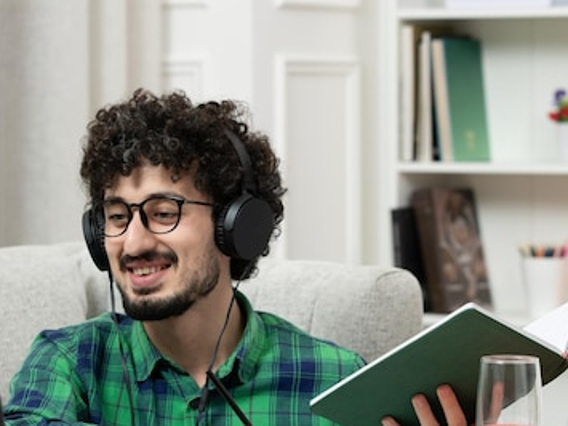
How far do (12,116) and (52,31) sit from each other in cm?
19

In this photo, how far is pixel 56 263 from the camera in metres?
2.31

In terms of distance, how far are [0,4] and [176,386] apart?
145cm

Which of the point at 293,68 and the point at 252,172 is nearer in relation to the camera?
the point at 252,172

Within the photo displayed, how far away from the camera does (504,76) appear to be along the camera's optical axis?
3.81m

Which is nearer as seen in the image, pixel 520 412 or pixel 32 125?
pixel 520 412

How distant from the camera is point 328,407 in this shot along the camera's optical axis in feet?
5.11

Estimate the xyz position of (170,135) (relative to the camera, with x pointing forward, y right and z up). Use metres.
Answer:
(1.84, -0.14, 0.09)

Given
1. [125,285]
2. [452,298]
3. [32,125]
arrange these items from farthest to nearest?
1. [452,298]
2. [32,125]
3. [125,285]

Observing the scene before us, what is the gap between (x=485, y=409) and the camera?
1408mm

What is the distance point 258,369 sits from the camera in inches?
75.3

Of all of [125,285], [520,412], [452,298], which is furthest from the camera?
[452,298]

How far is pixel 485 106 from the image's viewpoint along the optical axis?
12.4 ft

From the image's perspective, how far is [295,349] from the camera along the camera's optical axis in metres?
1.94

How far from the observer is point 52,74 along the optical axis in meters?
3.08

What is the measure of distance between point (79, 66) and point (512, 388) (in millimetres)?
1881

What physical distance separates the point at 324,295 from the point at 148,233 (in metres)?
0.48

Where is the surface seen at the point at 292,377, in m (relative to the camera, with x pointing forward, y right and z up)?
(1.91, 0.01, -0.20)

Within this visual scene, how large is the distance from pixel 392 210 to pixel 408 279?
4.50 ft

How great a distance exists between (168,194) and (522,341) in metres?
0.52

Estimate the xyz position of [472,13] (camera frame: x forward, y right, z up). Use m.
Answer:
(3.55, 0.43, 0.46)

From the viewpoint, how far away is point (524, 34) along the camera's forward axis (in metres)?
3.79

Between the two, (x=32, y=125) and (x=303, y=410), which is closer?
(x=303, y=410)
